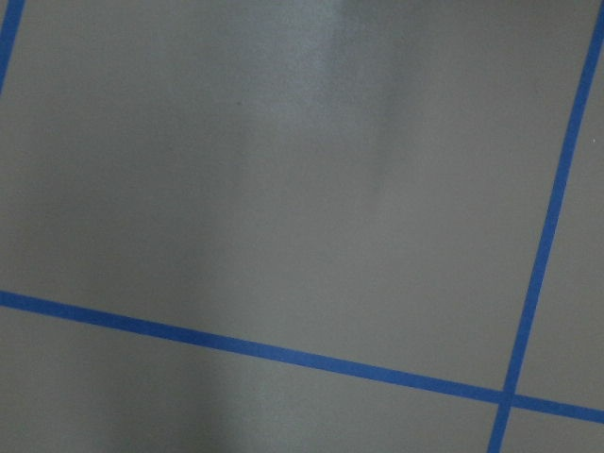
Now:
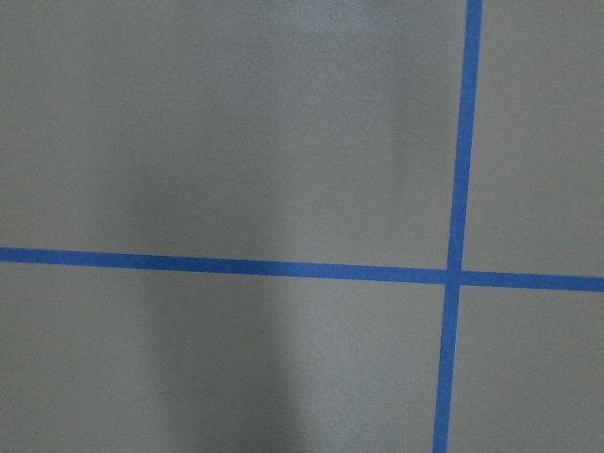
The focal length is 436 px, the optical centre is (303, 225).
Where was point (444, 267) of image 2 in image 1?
[499, 388]
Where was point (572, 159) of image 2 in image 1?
out of view
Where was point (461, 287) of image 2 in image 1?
[512, 409]
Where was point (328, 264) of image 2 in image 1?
[402, 372]
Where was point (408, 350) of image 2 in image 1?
out of view
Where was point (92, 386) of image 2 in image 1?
out of view
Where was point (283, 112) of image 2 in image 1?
[388, 227]
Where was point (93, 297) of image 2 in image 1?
[169, 372]
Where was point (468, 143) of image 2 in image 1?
[538, 284]
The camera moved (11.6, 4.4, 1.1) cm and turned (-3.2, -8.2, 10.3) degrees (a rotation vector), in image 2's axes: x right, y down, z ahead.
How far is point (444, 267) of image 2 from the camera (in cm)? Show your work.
In image 1: (499, 388)
Lens distortion: small
Without the rotation = (499, 388) rotated by (3.2, 8.2, -10.3) degrees = (602, 328)
Disparity in x = 602 − 444 = 158 px
Pixels from centre = 602 − 303 = 299 px
Depth = (focal length × move right − pixels from centre × move ahead) / disparity = (436 × 11.6 − 299 × 1.1) / 158 = (5057.6 − 328.9) / 158 = 4728.7 / 158 = 29.9 cm
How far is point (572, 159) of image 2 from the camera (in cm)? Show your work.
In image 1: out of view, so can't triangulate
Depth by eye ≈ 28.5 cm
